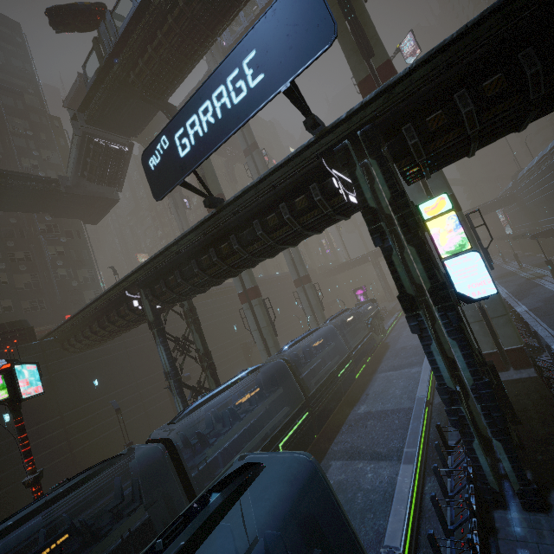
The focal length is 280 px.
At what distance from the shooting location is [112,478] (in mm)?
21453

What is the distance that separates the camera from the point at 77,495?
20406 millimetres

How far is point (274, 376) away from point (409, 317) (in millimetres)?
9482

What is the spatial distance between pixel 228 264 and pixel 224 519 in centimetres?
973

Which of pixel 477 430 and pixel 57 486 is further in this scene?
pixel 477 430

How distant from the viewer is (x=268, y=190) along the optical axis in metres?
10.3

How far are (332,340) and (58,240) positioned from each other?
35.1m

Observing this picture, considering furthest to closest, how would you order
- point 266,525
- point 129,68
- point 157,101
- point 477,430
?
1. point 157,101
2. point 129,68
3. point 477,430
4. point 266,525

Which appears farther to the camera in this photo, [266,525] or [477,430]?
[477,430]

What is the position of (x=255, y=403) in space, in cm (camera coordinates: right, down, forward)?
(-107, 637, 1392)

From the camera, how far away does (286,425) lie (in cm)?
1430

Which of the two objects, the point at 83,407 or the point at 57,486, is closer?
the point at 57,486

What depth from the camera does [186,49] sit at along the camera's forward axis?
810 inches

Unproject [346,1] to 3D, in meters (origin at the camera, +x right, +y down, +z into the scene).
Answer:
(4.18, -16.53, 16.61)

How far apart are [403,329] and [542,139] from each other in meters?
68.2

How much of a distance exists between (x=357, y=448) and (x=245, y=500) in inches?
283

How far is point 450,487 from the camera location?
30.0 ft

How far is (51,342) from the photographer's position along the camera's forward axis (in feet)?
73.0

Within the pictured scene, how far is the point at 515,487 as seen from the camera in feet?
25.4

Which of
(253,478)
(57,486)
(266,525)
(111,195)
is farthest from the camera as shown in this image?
(111,195)

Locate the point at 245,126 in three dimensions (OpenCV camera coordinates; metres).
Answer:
(-4.02, -19.10, 35.22)

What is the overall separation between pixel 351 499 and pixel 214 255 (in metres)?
12.1

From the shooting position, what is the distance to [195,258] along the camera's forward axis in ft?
43.4
